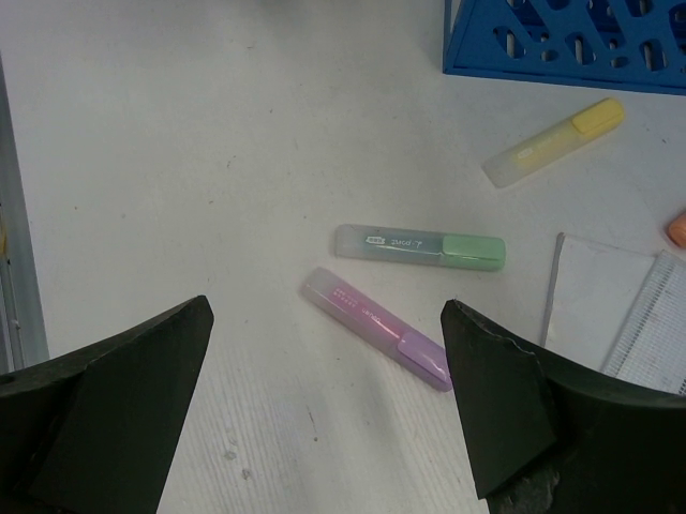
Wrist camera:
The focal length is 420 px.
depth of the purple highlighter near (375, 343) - 27.7 cm.
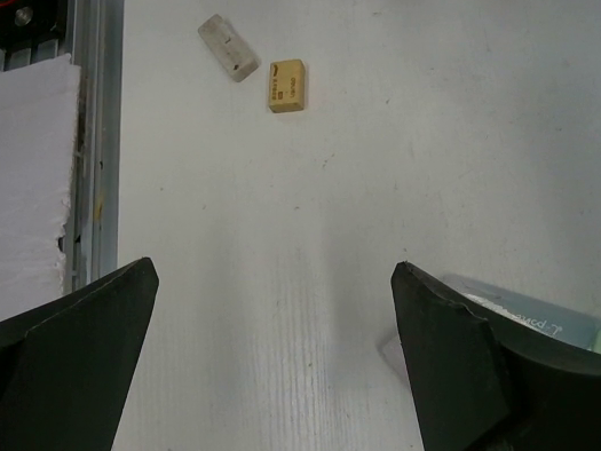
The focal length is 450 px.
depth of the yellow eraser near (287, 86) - 29.5 cm.
